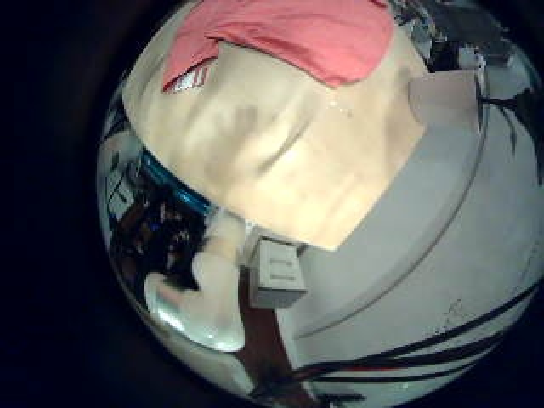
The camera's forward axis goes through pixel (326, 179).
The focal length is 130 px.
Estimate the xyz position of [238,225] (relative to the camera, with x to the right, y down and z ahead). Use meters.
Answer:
(-0.211, 0.110, 0.260)

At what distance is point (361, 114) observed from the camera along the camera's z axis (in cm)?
28.4

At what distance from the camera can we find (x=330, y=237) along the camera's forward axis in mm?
394

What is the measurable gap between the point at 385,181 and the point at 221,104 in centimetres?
46.9

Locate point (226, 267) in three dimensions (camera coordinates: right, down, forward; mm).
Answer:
(-168, 149, 151)

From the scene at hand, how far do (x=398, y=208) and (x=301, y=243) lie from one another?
3.354ft

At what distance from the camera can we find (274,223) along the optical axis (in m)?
0.308

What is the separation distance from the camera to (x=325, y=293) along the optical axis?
2.560 feet

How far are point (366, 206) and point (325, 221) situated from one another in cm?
14.2

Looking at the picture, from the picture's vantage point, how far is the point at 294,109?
23.3 centimetres

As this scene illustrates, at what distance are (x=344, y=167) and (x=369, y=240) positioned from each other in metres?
0.690

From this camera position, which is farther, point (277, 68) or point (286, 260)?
point (286, 260)

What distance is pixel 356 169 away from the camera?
334 mm

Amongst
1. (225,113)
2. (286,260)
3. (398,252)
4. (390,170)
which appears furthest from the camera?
(286,260)

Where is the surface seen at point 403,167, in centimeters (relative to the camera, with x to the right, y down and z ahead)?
(56.6, -8.9, 84.1)

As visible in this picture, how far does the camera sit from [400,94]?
0.297m

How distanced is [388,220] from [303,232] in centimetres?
63.7

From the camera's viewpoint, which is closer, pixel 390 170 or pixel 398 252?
pixel 390 170

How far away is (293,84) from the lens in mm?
213

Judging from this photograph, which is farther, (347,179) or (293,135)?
(347,179)

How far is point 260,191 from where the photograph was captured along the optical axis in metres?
0.268

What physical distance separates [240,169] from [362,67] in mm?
362

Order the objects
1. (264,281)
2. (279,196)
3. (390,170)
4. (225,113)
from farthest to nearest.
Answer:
(264,281) > (390,170) > (279,196) > (225,113)
